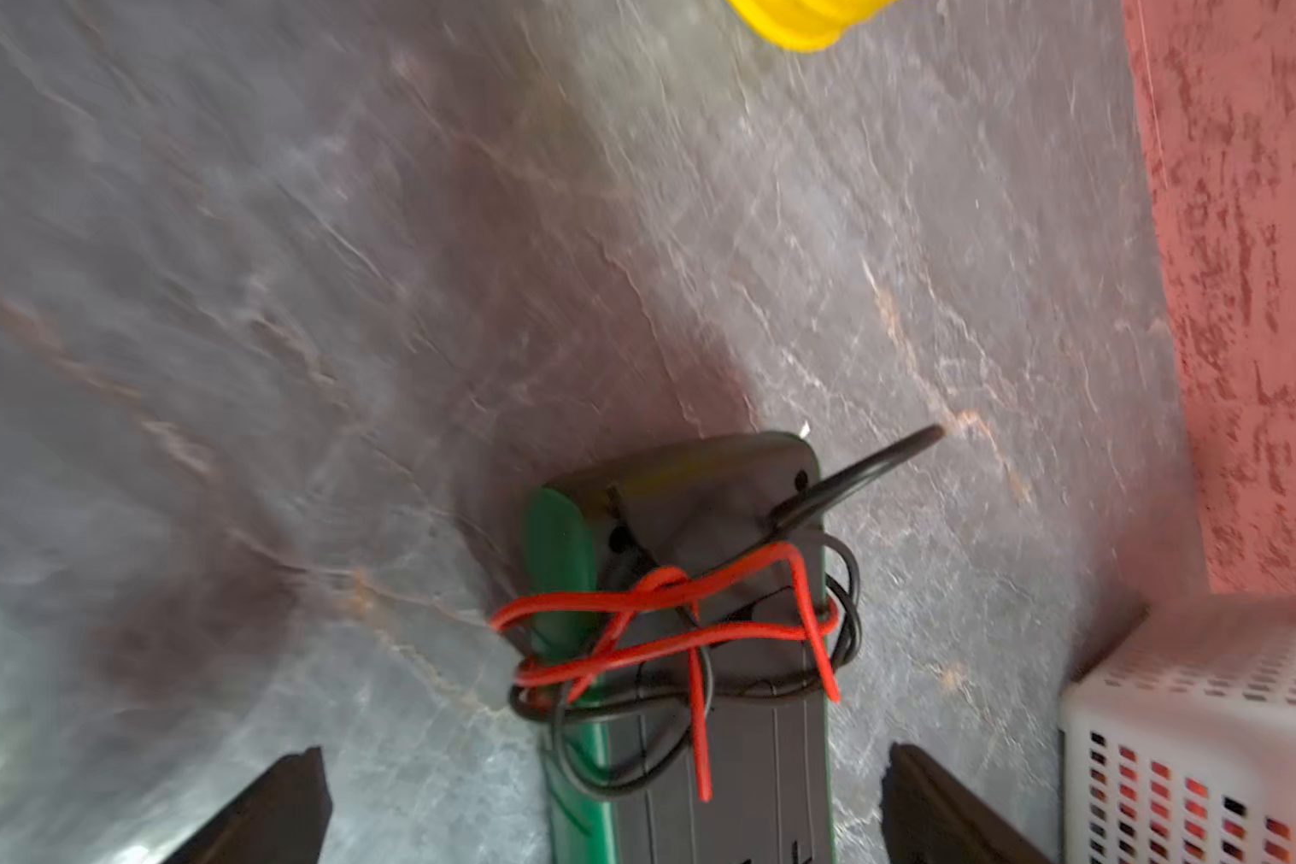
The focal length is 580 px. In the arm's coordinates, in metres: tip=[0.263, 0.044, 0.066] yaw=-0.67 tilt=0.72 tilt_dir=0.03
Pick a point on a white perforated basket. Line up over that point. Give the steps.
White perforated basket: at (1212, 720)
Spot straight below the gripper: (543, 727)
Error right in the picture ≈ 0.346 m
Error up in the picture ≈ -0.079 m
Picture right, in the arm's axes = (cos(yaw), sin(yaw)) = (cos(-0.67), sin(-0.67)) = (0.784, -0.621)
Picture up, in the arm's axes = (-sin(yaw), cos(yaw)) = (0.621, 0.784)
Move = error right * picture right + error up * picture up = 0.346 * (0.784, -0.621) + (-0.079) * (0.621, 0.784) = (0.222, -0.277) m
New position = tip + move = (0.263, 0.044) + (0.222, -0.277) = (0.485, -0.233) m
Length of the move = sqrt(0.222^2 + (-0.277)^2) = 0.355 m
Lined up to begin with (within 0.02 m)? 0.355 >= 0.02, so no
